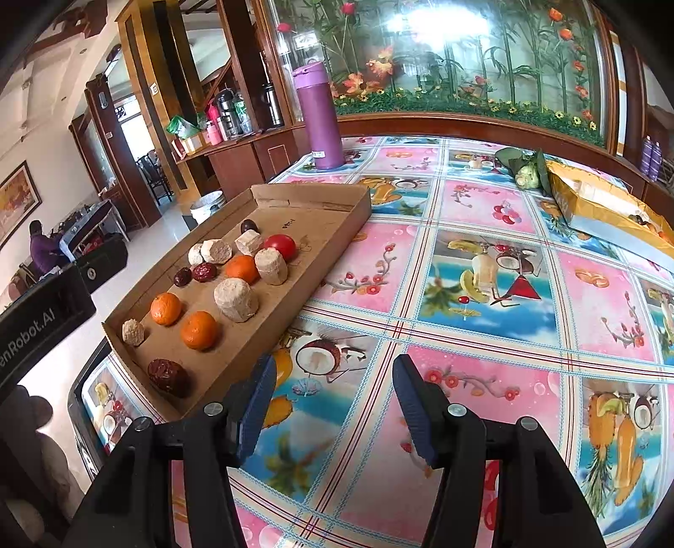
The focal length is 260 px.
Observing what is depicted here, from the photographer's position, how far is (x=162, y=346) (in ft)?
0.708

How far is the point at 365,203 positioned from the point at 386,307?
134 mm

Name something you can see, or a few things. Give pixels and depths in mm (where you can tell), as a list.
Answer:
- shallow cardboard tray [358,206]: 265 mm
- purple flask [319,116]: 396 mm
- yellow box [607,206]
- red tomato [280,245]: 250 mm

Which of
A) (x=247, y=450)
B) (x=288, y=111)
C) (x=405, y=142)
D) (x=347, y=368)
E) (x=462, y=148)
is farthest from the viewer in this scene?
(x=288, y=111)

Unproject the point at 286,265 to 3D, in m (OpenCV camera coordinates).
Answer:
(-0.044, -0.024, 0.242)

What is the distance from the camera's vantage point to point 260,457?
0.444 feet

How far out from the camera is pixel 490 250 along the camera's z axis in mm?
225

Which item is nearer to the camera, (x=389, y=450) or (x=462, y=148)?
(x=389, y=450)

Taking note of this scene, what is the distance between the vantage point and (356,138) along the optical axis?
1.852 feet

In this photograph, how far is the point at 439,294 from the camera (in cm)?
20.2

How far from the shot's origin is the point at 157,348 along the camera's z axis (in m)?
0.215

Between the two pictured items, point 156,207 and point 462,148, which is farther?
point 156,207

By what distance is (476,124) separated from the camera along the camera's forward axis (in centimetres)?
87.1

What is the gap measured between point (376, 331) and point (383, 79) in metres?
1.324

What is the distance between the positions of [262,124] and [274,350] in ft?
5.336

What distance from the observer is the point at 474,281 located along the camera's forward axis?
0.204 meters

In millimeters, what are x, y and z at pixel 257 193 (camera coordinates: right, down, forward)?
(-119, -153, 376)

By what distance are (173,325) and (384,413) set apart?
221 millimetres
